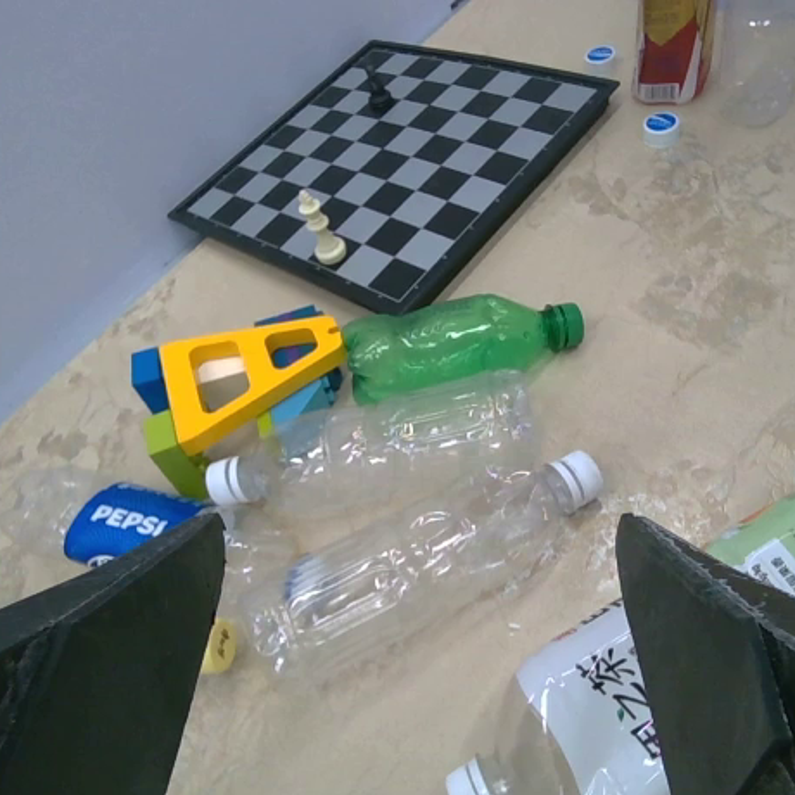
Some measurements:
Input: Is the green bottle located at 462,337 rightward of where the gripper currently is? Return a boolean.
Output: true
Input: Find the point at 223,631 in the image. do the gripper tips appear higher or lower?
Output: higher
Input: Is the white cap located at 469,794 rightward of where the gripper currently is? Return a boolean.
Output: true
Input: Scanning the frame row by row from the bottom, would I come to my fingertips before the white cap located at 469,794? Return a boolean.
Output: false
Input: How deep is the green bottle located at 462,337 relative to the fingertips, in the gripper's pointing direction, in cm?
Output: 24.7
